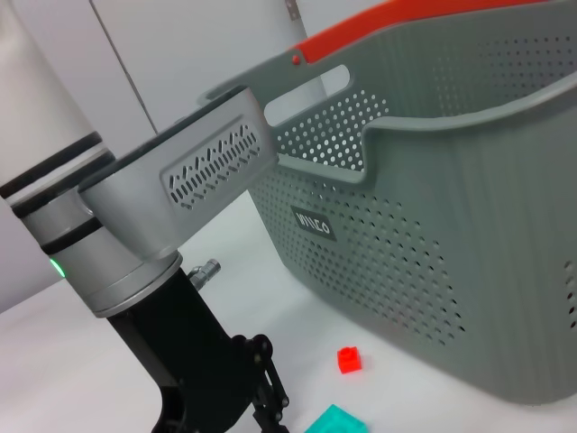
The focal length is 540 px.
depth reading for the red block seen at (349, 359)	41 cm.
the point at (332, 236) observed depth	39 cm.
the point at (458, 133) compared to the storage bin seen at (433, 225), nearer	The point at (458, 133).
